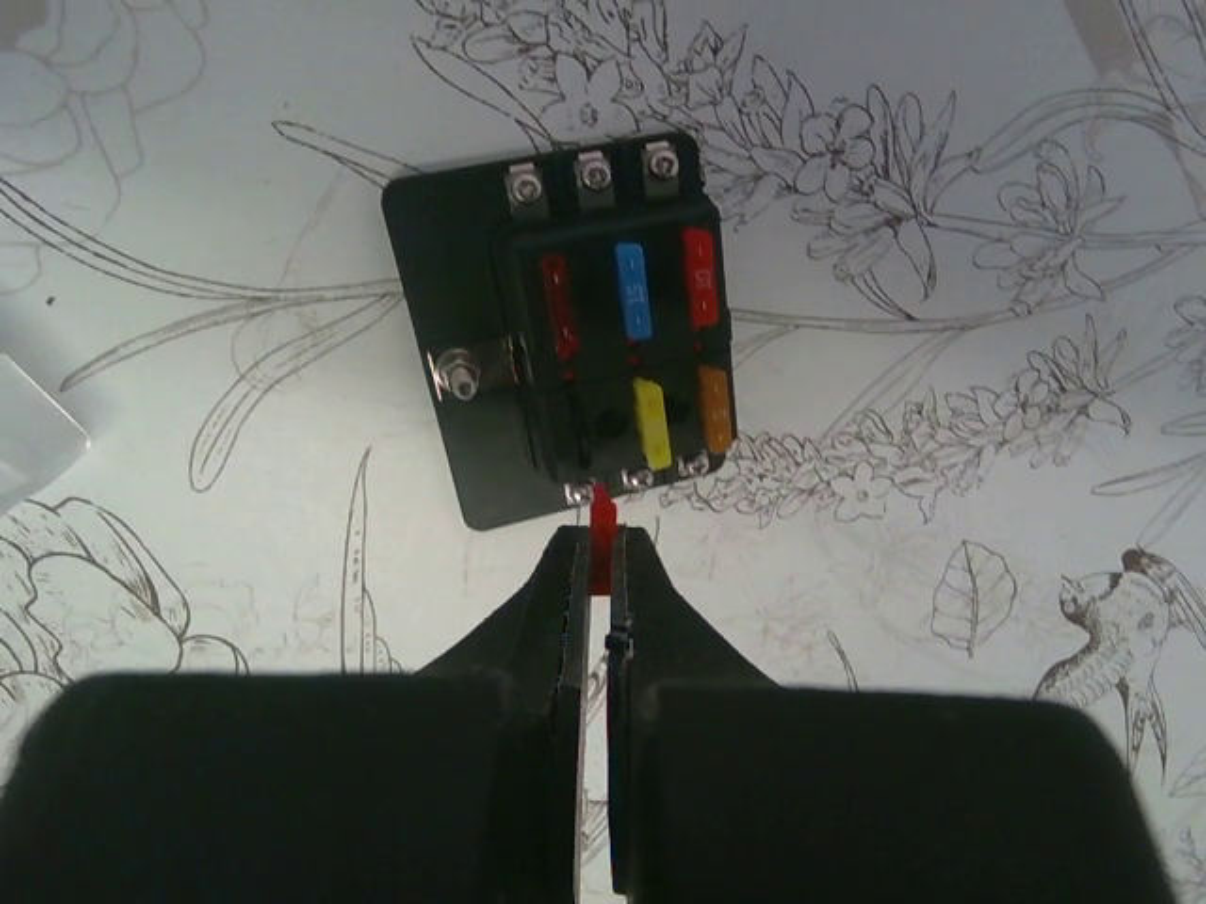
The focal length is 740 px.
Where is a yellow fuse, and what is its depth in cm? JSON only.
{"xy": [651, 403], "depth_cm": 16.0}
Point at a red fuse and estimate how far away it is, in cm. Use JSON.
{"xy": [698, 240], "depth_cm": 14.9}
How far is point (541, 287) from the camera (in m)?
0.151
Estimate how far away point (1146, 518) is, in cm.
25.6
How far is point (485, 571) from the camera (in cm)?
19.8
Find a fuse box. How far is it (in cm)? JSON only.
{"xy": [562, 272], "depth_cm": 14.6}
